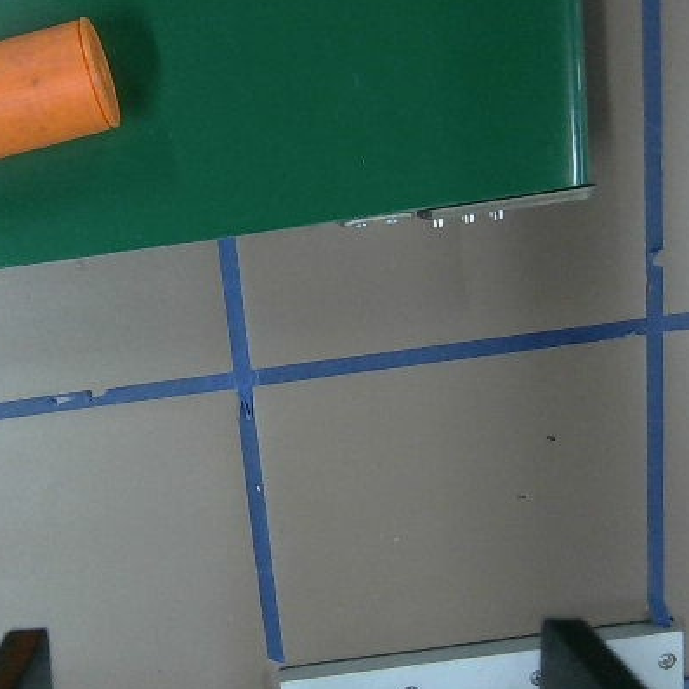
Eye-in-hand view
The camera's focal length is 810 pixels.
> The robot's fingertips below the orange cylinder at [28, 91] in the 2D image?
Yes.
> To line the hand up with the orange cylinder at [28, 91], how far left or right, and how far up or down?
Translate 9.7cm to the left and 14.5cm up.
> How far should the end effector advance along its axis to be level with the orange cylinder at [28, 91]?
Around 19.3cm forward.
